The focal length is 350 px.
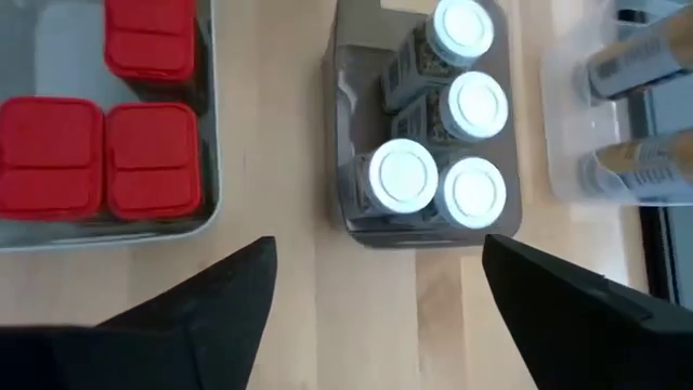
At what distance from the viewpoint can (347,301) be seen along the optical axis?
307mm

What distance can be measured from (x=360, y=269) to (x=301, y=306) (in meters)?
0.06

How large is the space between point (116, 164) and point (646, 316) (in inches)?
8.94

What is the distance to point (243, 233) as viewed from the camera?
0.29 m

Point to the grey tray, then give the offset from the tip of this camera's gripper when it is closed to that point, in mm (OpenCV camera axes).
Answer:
[347,206], offset (-9, -11, 133)

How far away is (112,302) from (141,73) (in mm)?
171

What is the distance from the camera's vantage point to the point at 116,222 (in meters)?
0.20

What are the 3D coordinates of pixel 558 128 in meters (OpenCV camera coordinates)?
(0.237, -0.074, 0.388)

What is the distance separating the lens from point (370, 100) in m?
0.33

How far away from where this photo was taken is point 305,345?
294 mm

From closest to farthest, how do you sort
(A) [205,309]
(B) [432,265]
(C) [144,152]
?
(A) [205,309] → (C) [144,152] → (B) [432,265]

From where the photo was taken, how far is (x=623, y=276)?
391 millimetres

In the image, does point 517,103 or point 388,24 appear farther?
point 517,103

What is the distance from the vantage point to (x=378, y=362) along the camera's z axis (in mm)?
308

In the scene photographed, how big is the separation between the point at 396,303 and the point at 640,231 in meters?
0.32

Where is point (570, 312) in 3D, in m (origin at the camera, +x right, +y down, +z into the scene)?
(0.046, 0.024, 0.071)

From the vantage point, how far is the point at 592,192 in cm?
37.3

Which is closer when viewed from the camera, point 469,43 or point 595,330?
point 595,330
